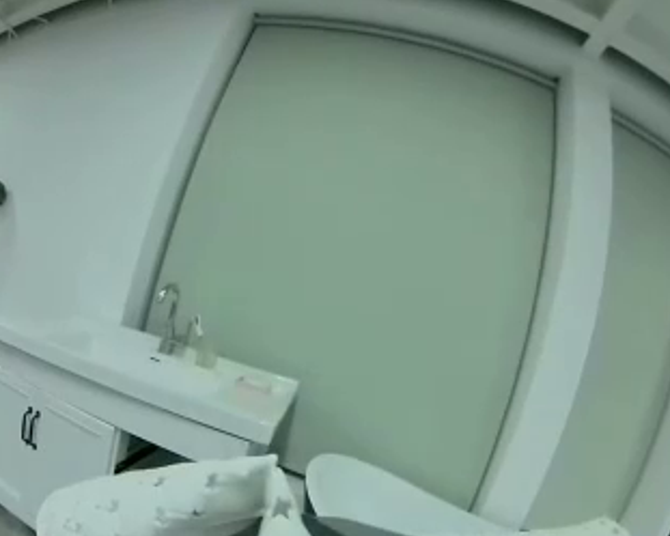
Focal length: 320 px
The distance between the camera and the point at column 552, row 360 comes out to one thousand eighty-eight millimetres.
Comparing the point at column 505, row 377 with the point at column 182, row 76, the nearer to the camera is the point at column 505, row 377.
Between the point at column 7, row 339 and the point at column 386, row 442, the greater distance from the camera belongs to the point at column 386, row 442.
The point at column 218, row 422 appears at a camera distance of five hundred ninety-eight millimetres.
The camera is separated from the point at column 143, row 231 by one thousand two hundred twenty millimetres.
